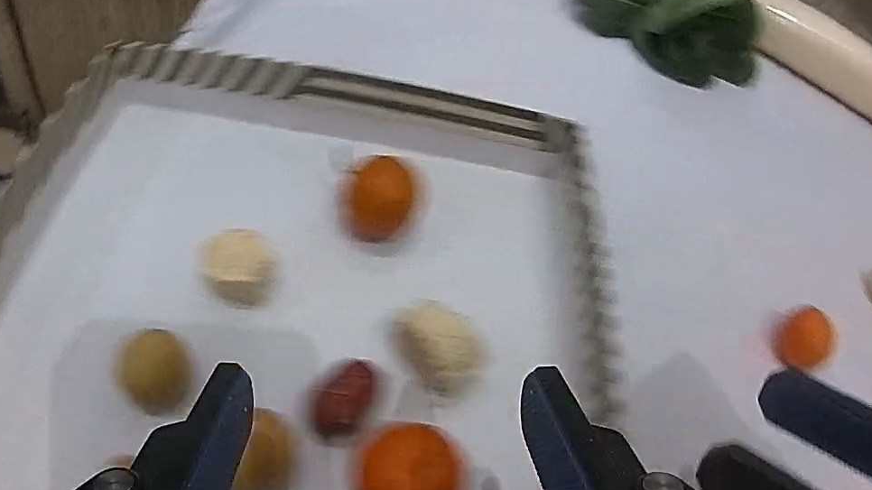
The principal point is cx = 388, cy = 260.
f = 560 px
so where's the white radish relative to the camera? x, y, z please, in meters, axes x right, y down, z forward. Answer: [0.431, -0.172, 0.369]
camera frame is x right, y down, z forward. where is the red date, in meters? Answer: [-0.013, 0.047, 0.167]
